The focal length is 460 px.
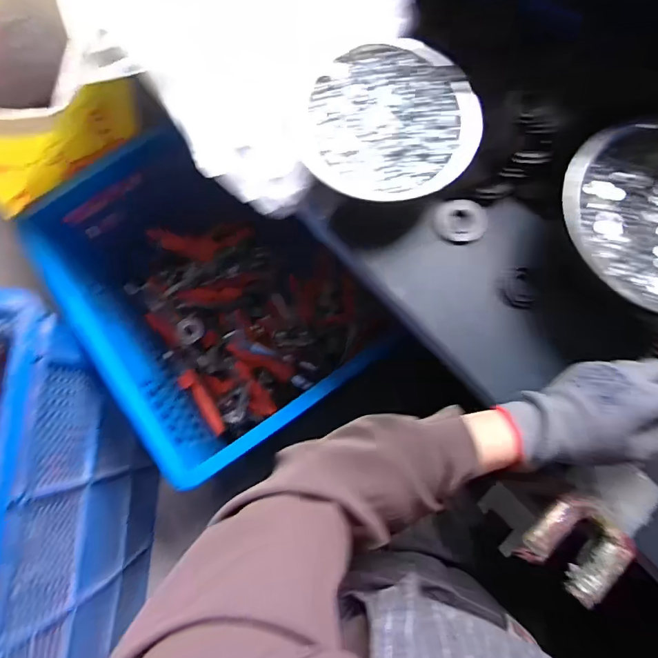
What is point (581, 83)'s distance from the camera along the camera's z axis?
1.672 ft

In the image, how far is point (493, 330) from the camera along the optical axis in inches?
17.74

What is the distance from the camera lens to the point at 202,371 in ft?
3.06

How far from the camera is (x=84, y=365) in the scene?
643mm

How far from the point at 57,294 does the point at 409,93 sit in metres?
0.55

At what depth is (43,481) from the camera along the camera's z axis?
573 millimetres

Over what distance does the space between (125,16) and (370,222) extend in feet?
1.21

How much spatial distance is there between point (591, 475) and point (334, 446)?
246 mm

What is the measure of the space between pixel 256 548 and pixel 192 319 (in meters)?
0.69

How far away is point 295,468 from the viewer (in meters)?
0.34

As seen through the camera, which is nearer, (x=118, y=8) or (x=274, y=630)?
(x=274, y=630)

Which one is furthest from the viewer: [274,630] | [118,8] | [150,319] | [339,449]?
[150,319]

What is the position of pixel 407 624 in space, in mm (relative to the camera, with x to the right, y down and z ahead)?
(48, 181, 278)

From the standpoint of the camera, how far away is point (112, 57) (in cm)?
50.6

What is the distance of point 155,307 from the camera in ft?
3.12

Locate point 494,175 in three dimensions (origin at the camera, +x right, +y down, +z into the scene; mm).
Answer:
(166, -154, 458)

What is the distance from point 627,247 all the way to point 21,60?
34.63 inches

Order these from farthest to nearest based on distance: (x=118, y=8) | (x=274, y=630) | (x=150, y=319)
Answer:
(x=150, y=319)
(x=118, y=8)
(x=274, y=630)

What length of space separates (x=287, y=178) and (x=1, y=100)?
23.16 inches

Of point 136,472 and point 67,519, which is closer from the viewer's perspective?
point 67,519

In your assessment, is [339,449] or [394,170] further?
[394,170]

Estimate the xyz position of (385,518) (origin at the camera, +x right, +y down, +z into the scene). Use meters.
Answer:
(0.044, 0.148, 0.355)

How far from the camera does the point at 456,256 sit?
0.47 metres
